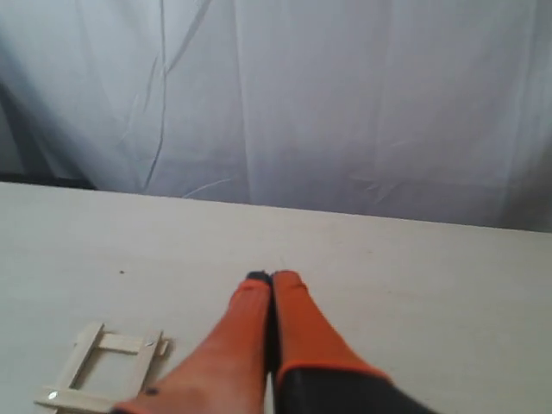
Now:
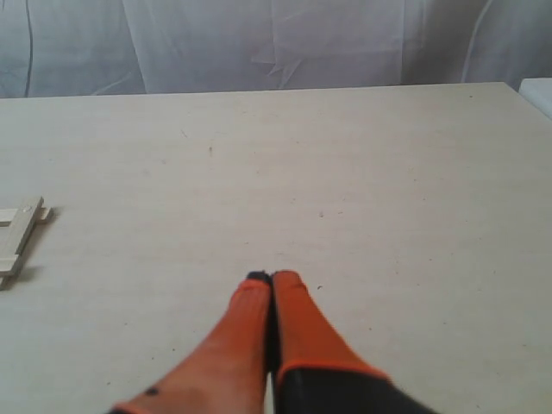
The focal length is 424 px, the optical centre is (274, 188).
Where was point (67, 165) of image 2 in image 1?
[183, 286]
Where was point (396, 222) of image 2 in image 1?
out of view
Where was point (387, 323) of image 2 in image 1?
out of view
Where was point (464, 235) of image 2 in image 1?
out of view
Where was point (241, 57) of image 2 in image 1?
[342, 173]
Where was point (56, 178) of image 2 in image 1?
[173, 302]
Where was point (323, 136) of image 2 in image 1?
[417, 290]
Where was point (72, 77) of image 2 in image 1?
[189, 170]
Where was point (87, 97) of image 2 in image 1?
[202, 202]
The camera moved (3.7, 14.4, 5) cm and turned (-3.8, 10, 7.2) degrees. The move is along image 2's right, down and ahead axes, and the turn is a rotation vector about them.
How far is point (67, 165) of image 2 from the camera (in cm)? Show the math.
Same point in image 1: (183, 286)
Lens distortion: small
Without the rotation = (183, 286) rotated by (3.8, -10, -7.2) degrees = (116, 277)
Disparity in y = 277 - 165 = 112 px
Pixels from centre = 277 - 188 = 89 px
Depth = (focal length × move down - pixels from centre × move ahead) / disparity = (424 × 14.4 - 89 × 5) / 112 = (6105.6 - 445) / 112 = 5660.6 / 112 = 50.5 cm
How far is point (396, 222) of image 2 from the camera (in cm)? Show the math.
Same point in image 1: out of view, so can't triangulate
Depth ≈ 40.0 cm
